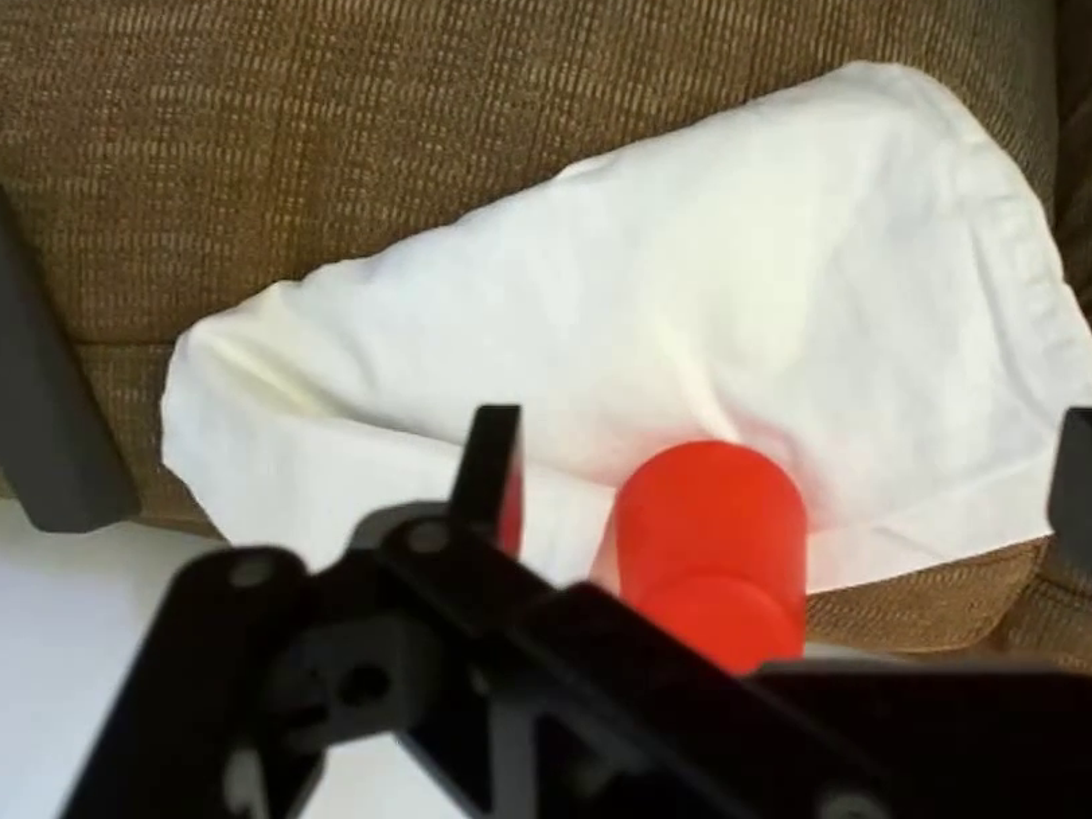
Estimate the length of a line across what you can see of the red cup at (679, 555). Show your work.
Actual size ≈ 7.1 cm
Opposite edges: (609, 553), (805, 559)
Size in pixels = √((805 - 609)² + (559 - 553)²) = 196 px
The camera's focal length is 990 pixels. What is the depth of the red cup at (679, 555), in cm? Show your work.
Distance = focal length × actual size / size in pixels = 990 × 7.1 / 196 = 35.9 cm
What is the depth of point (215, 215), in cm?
37.7
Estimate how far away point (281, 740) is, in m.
0.108
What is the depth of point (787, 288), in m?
0.364
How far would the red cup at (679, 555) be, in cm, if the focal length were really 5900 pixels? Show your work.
Distance = focal length × actual size / size in pixels = 5900 × 7.1 / 196 = 213.7 cm
